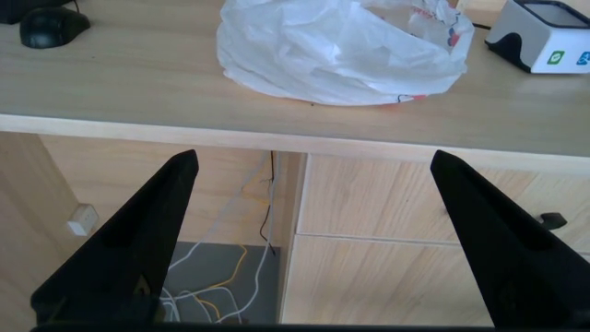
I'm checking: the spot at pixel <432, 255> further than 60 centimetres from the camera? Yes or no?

no

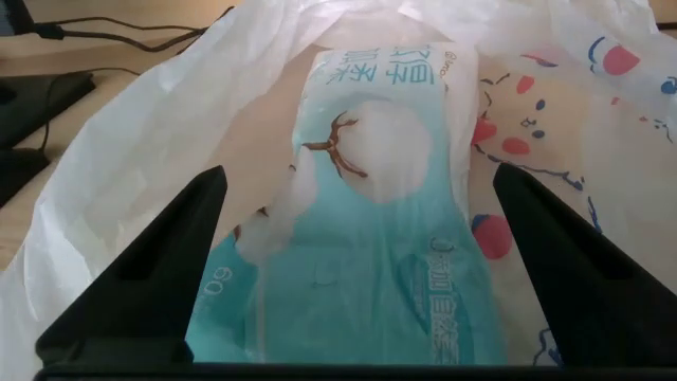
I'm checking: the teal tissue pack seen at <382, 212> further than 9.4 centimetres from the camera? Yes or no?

yes

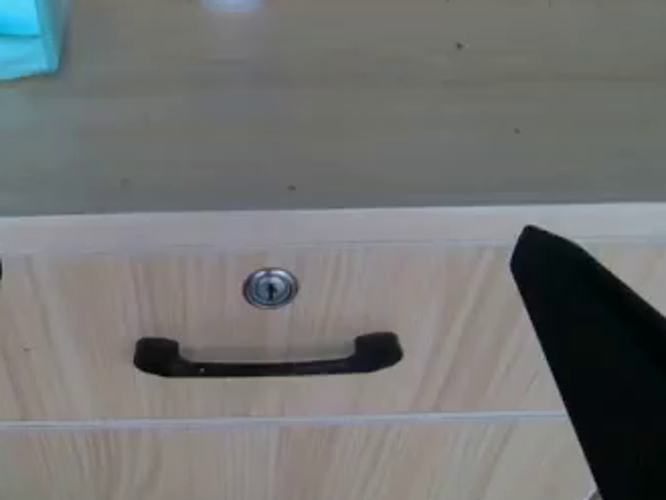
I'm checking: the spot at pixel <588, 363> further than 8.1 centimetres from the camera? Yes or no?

yes

